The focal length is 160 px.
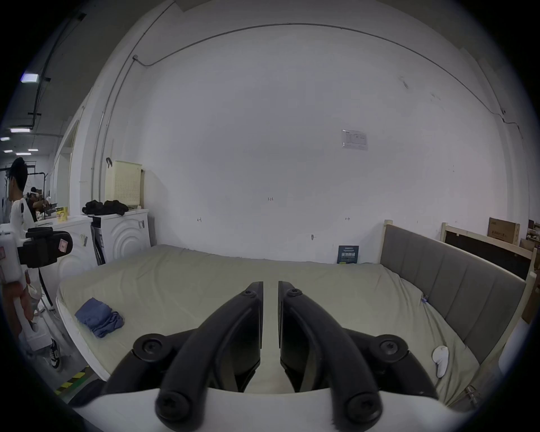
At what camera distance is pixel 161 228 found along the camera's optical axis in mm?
1435

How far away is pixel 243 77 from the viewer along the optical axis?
3.718 ft

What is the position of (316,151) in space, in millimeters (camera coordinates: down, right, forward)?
(-499, 360, 1135)

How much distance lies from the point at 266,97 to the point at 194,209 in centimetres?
117.7

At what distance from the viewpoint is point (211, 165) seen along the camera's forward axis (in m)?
1.274

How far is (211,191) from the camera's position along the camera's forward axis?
1.298m

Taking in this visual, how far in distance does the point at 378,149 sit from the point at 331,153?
0.429 meters

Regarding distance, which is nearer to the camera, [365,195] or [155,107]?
[365,195]

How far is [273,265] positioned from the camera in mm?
1085

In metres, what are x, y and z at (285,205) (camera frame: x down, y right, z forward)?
(-0.082, 0.118, 1.218)

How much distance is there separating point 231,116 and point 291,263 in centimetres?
131.5

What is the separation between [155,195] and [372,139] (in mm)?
2139

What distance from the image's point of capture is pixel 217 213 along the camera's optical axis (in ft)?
4.289

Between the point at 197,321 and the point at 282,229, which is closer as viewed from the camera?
the point at 197,321

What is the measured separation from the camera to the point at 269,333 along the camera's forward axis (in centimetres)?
47.0

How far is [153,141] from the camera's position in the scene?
4.443 ft

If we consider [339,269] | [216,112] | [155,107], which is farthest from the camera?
[155,107]

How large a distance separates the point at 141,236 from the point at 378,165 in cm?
222.2

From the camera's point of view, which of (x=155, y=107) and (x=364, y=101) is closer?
(x=364, y=101)

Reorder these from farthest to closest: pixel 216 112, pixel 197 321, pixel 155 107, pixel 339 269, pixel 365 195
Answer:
1. pixel 155 107
2. pixel 216 112
3. pixel 365 195
4. pixel 339 269
5. pixel 197 321

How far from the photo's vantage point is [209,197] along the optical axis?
51.41 inches

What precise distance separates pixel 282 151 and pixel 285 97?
0.517 m

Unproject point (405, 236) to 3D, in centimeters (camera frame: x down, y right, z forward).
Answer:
(12.7, 83.7, 75.4)
